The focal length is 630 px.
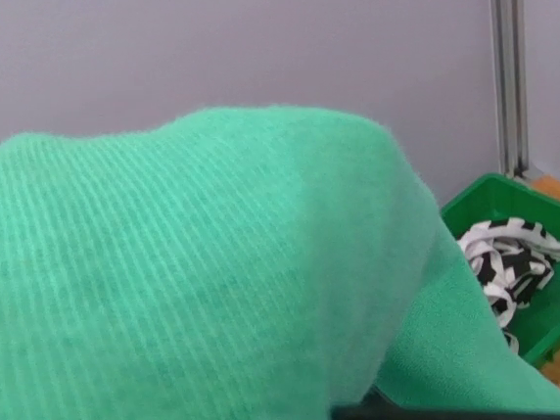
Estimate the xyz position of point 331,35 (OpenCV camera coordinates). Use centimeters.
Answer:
(6.2, -21.0, 77.1)

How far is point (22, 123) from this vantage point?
2.127ft

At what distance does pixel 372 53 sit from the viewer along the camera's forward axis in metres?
0.812

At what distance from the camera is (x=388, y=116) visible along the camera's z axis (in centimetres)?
87.6

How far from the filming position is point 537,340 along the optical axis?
755mm

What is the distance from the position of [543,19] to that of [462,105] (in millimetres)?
159

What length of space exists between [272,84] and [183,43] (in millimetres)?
126

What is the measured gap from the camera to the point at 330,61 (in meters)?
0.788

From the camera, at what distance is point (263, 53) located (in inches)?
29.15

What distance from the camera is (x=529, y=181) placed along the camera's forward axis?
990 mm

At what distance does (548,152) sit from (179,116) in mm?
569

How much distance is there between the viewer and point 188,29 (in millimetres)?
685

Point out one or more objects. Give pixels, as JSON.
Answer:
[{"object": "cloth", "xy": [100, 353]}]

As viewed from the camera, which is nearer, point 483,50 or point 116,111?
point 116,111

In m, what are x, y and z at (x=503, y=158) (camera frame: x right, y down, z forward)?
(0.362, -0.083, 1.026)

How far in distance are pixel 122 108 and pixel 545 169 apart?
2.145ft

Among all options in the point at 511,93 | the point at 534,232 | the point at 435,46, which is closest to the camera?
the point at 534,232

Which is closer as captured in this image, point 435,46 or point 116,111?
point 116,111
